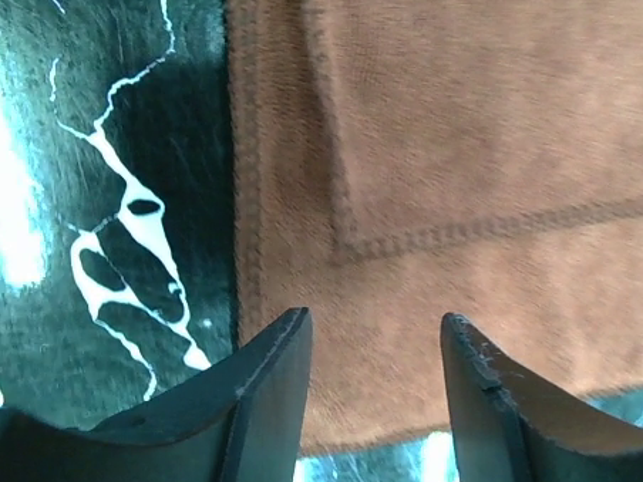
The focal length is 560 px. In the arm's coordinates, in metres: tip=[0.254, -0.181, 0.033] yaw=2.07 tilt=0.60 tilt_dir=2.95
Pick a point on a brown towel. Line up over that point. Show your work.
Brown towel: at (549, 125)
Where the gripper would land: (348, 295)
Offset right in the image ≈ 0.063 m
Offset up in the image ≈ 0.049 m
Image right, in the arm's axes = (cos(yaw), sin(yaw)) = (cos(2.07), sin(2.07)) = (-0.479, 0.878)
Image up, in the arm's axes = (-sin(yaw), cos(yaw)) = (-0.878, -0.479)
Move = offset right * image right + offset up * image up = 0.063 * (-0.479, 0.878) + 0.049 * (-0.878, -0.479) = (-0.073, 0.032) m
New position = tip + move = (0.254, -0.181) + (-0.073, 0.032) = (0.181, -0.149) m
Distance to move = sqrt((-0.073)^2 + 0.032^2) = 0.080 m
Lined up to begin with (within 0.02 m)? 0.080 >= 0.02, so no
